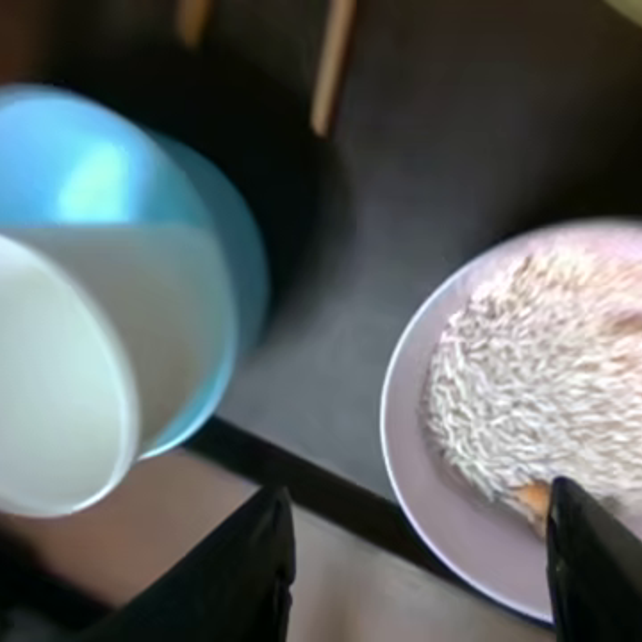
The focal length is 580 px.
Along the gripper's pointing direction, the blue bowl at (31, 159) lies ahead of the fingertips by 0.128 m.
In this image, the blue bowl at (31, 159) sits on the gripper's left.
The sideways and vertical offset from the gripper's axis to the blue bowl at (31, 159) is 0.130 m to the left and 0.039 m up.
